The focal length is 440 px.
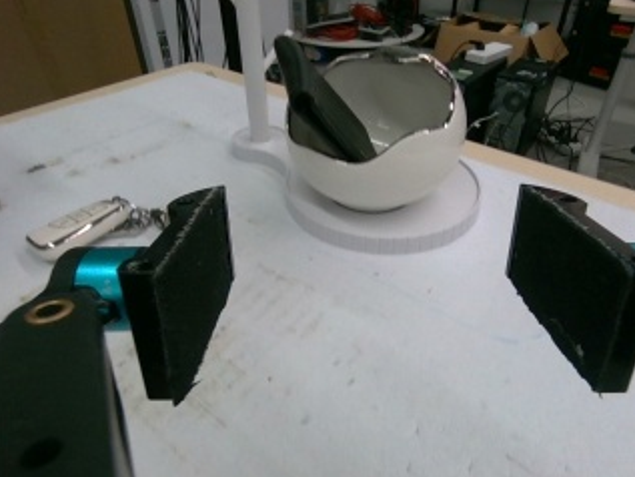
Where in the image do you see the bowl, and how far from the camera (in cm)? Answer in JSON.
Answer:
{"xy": [373, 127], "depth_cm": 37.7}

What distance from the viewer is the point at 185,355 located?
0.085 metres

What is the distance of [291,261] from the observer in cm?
31.6

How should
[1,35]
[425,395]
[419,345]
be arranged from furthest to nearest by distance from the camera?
[1,35]
[419,345]
[425,395]

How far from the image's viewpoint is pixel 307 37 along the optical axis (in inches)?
109.46

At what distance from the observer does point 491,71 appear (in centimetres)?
156.3

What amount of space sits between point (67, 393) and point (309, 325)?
21.8 centimetres

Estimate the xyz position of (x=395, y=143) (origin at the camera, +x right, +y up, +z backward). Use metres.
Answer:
(0.049, 0.059, -0.271)

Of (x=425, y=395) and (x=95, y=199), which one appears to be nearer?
(x=425, y=395)

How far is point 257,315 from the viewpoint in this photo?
0.276 meters

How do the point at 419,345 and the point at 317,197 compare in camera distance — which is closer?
the point at 419,345

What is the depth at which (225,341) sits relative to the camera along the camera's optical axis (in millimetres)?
261

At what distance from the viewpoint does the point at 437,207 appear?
1.113 feet

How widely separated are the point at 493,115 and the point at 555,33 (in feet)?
3.773

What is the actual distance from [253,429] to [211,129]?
368mm

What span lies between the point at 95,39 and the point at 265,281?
78.14 inches

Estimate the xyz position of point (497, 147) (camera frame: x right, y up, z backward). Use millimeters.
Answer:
(699, 353, -1655)

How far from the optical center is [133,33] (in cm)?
193.5
